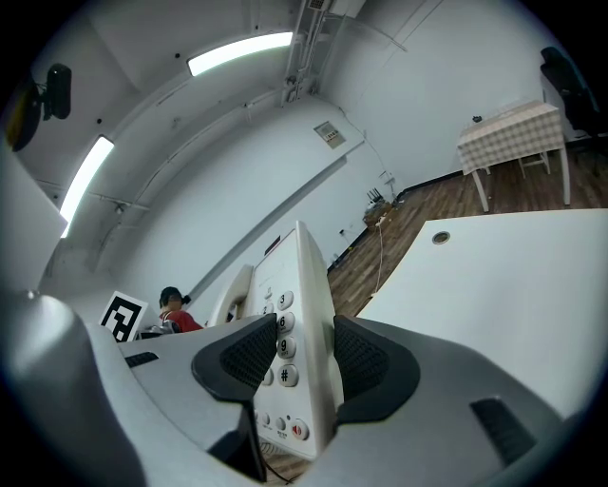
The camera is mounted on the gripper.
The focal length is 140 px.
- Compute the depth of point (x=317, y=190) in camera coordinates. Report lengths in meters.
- Point (x=317, y=190) sits about 2.357 m away.
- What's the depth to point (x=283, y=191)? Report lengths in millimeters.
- Roughly 2170 mm.
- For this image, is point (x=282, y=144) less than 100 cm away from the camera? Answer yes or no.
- No
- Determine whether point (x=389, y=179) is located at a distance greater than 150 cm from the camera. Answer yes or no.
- Yes
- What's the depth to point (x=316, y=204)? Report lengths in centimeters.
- It's 236.7 cm away.
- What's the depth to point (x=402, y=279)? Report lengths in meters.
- It's roughly 0.409 m from the lens.
